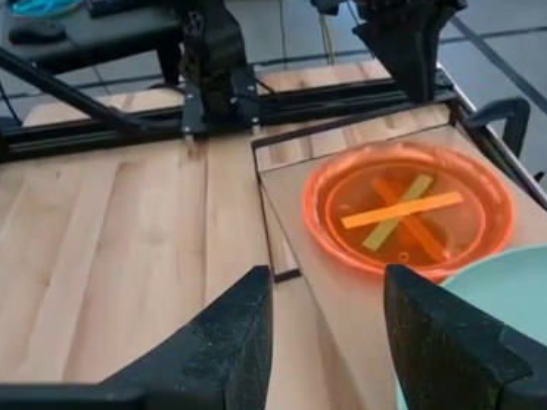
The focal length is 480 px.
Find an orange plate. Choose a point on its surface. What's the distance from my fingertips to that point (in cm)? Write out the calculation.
Where the fingertips would meet: pixel (335, 281), depth ~ 10.9 cm
Orange plate: pixel (407, 204), depth ~ 39.0 cm
Ahead = object depth - fingertip depth = 39.0 - 10.9 = 28.1 cm
Right of the fingertips ~ 8.6 cm
Down from the fingertips ~ -1.5 cm
Distance = sqrt(ahead**2 + right**2 + down**2) = sqrt(28.1**2 + 8.6**2 + (-1.5)**2) = 29.4 cm
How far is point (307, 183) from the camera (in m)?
0.398
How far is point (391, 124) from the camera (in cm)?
74.8
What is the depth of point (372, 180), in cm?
41.1
